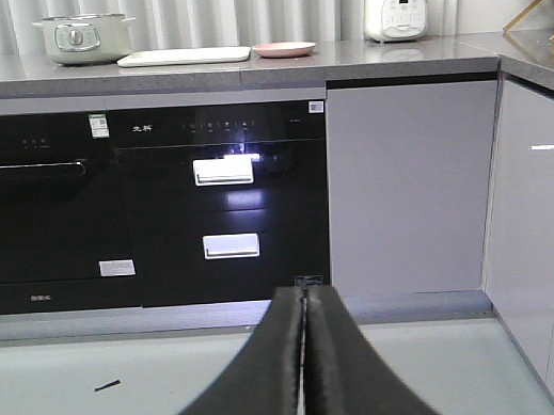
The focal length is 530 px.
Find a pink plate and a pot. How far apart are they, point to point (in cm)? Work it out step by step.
Pink plate: at (283, 49), depth ≈ 152.7 cm
Pot: at (79, 38), depth ≈ 151.0 cm
Difference across the image ≈ 57.4 cm
Depth difference = 152.7 − 151.0 = 1.7 cm
Straight-line distance = √(difference across the image² + depth difference²) = √(57.4² + 1.7²) = 57.4 cm
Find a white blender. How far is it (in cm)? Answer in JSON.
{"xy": [395, 4], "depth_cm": 175.1}
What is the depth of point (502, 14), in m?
1.945
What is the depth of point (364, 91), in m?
1.407
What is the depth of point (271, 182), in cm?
150.7
